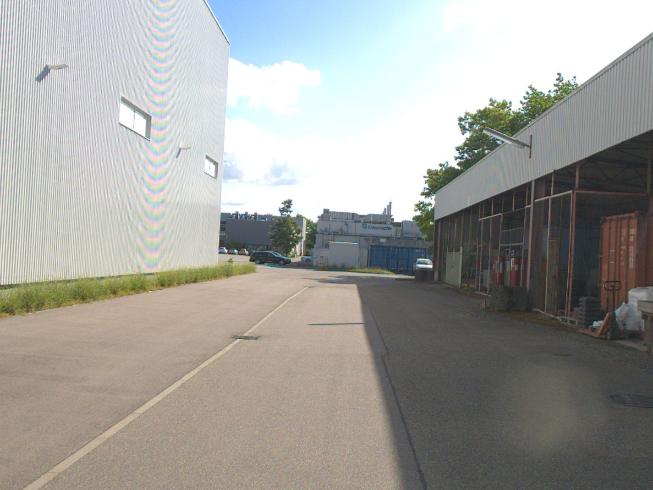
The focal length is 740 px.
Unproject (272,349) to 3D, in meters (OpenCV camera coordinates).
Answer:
(-0.89, 1.65, 12.25)

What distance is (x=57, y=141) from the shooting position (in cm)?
2204

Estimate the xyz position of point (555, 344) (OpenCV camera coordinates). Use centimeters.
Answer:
(429, 177, 1372)

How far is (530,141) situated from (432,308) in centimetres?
590

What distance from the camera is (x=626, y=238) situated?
16.9m

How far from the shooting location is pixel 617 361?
11.6 m

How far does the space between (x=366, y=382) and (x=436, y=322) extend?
928cm

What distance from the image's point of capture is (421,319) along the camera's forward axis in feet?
61.0

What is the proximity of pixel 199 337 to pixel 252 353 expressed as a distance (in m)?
2.11

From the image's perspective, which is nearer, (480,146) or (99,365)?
(99,365)

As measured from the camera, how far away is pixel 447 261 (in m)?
43.8

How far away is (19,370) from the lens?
8.89 metres

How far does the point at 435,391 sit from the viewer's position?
8.45 metres

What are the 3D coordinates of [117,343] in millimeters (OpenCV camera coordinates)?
(-3355, 1505, 11978)

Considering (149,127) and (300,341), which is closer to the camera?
(300,341)

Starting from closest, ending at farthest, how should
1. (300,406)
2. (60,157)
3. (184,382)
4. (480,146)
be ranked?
(300,406)
(184,382)
(60,157)
(480,146)

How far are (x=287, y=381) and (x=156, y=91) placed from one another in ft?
84.1

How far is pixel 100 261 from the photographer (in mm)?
26290

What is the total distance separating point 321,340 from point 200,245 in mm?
30727

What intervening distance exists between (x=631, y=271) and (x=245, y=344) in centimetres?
902

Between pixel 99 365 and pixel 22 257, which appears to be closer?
pixel 99 365

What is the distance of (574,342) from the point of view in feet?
46.4

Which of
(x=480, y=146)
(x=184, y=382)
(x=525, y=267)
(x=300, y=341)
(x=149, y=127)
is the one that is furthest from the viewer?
(x=480, y=146)
